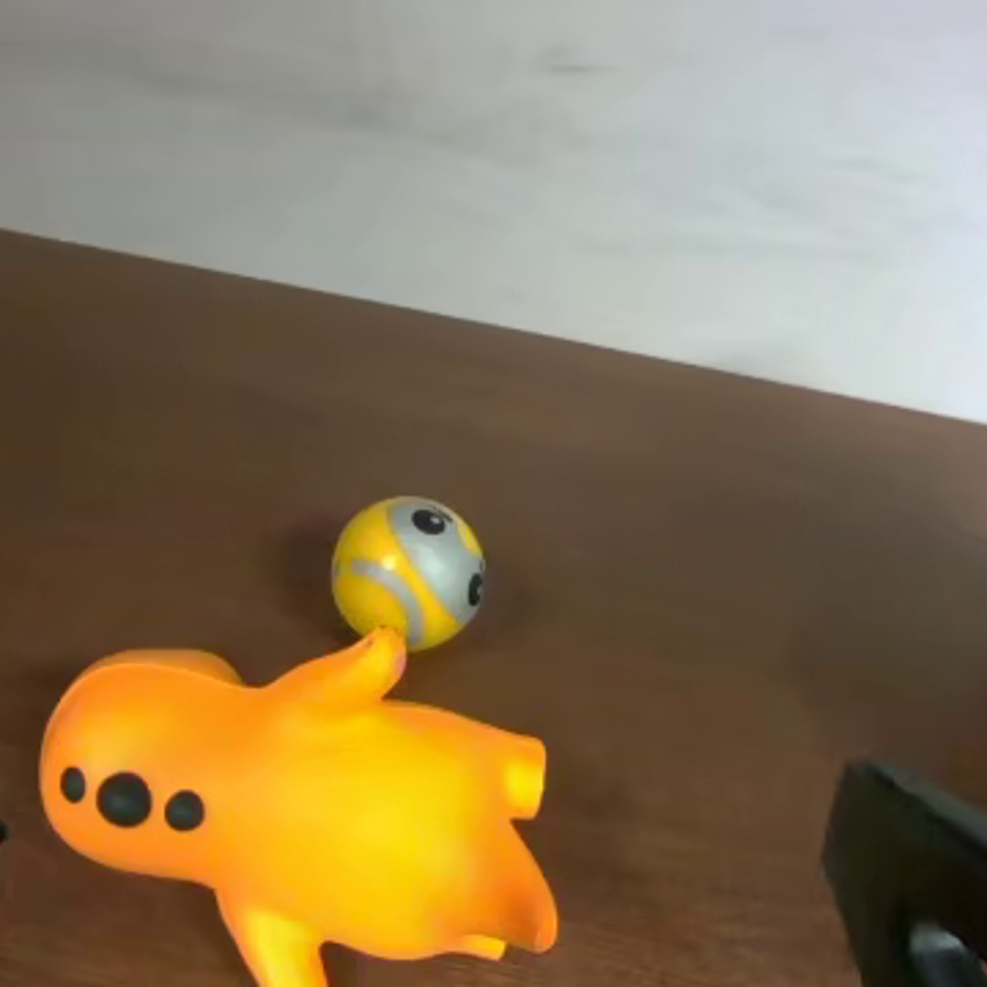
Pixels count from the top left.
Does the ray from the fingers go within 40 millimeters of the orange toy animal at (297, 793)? No.
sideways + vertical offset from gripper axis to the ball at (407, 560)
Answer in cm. Move 0.3 centimeters left and 8.3 centimeters down.
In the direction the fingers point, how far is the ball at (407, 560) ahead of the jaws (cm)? 19.5 centimeters or so.
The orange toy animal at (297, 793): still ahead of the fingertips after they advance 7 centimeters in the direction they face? Yes.
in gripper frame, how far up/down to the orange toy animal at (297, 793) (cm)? Move the gripper 8.7 centimeters down.
